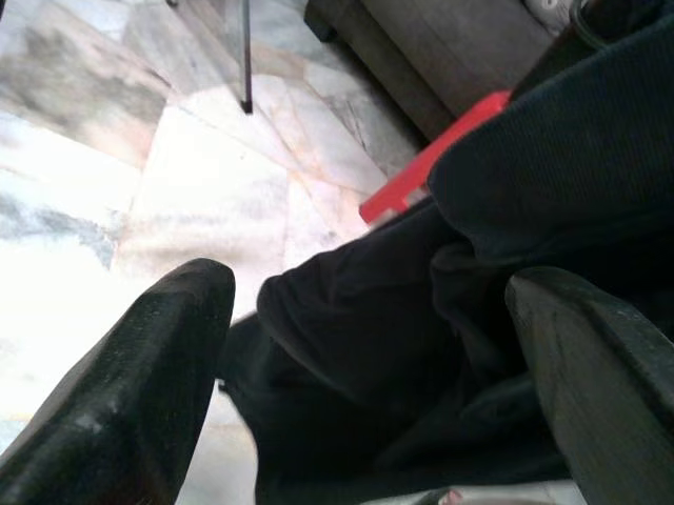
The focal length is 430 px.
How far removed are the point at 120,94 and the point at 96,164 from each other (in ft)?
0.65

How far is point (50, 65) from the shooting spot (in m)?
0.84

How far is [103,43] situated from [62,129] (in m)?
0.27

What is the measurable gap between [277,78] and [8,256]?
770mm

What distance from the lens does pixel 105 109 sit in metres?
0.85

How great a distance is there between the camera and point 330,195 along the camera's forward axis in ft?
3.38

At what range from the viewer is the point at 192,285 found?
7.8 cm

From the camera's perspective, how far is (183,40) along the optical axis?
3.412 feet

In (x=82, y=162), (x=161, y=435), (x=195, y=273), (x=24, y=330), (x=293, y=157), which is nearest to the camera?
(x=161, y=435)

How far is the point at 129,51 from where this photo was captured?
3.106 ft

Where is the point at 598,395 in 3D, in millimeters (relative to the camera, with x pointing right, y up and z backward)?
(41, -22, -68)

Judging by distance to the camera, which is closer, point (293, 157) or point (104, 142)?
point (104, 142)

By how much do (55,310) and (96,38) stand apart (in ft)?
2.08

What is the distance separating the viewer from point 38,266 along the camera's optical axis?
0.66 metres

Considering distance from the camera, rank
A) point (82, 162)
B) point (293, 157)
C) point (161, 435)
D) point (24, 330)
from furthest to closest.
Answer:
1. point (293, 157)
2. point (82, 162)
3. point (24, 330)
4. point (161, 435)

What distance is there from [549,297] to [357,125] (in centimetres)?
119.3

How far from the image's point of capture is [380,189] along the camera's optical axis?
1016 mm

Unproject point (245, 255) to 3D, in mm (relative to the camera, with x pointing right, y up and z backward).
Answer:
(-188, 1, -841)

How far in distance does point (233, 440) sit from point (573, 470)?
0.67 meters

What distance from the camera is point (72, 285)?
2.183 feet

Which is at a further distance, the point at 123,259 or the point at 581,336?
the point at 123,259

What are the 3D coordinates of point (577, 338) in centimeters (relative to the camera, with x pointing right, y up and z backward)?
(4.0, -1.4, -7.2)

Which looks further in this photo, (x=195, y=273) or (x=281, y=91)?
(x=281, y=91)
